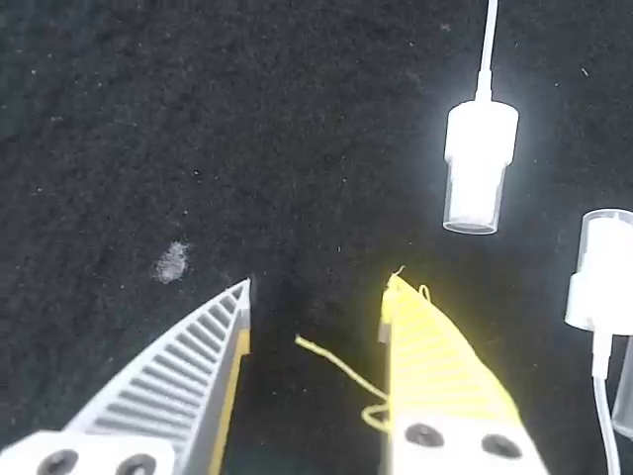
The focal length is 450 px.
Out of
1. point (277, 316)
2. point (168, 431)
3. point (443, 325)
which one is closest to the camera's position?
point (168, 431)

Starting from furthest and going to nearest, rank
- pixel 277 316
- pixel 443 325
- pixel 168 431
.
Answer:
pixel 277 316
pixel 443 325
pixel 168 431

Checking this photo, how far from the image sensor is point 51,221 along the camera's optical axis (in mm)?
142

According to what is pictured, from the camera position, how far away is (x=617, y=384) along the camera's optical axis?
0.17m

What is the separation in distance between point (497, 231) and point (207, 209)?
0.11m

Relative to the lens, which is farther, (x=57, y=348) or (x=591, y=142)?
(x=591, y=142)

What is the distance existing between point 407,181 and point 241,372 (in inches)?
3.52

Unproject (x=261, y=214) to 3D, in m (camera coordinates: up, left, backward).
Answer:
(0.006, 0.015, -0.155)

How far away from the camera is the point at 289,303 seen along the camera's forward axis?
5.90 inches

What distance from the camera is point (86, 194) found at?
0.15m

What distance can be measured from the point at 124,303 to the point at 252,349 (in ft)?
0.14

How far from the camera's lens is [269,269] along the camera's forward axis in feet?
0.50

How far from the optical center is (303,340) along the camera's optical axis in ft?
0.49

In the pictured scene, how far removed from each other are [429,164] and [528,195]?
41mm

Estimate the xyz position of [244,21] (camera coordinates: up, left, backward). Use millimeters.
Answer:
(79, 23, -169)

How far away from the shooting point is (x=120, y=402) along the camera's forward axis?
3.53 inches

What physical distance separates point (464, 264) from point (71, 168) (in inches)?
5.47

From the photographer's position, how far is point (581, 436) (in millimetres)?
160

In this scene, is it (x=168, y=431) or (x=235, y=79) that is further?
(x=235, y=79)

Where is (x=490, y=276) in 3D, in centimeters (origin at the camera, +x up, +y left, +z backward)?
(-1.6, -6.8, -16.5)

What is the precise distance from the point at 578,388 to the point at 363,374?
81 mm

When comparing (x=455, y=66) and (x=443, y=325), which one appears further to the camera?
(x=455, y=66)

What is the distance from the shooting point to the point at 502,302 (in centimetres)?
16.4
